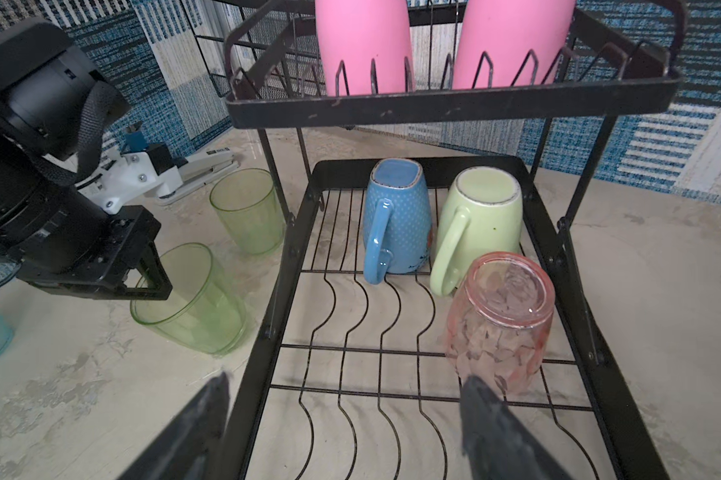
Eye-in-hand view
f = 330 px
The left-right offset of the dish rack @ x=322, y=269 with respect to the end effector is 3.1 cm left.
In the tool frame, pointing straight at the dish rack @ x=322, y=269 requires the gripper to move down.
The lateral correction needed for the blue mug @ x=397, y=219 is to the right.
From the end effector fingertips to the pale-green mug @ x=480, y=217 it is 24.9 cm.
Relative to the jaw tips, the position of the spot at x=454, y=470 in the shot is lower.
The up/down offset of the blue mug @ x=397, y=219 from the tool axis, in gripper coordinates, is 7.6 cm down.
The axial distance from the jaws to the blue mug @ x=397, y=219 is 24.9 cm.
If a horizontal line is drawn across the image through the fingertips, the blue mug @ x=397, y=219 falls above it.
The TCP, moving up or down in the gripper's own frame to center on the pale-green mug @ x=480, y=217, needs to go 5.3 cm down.
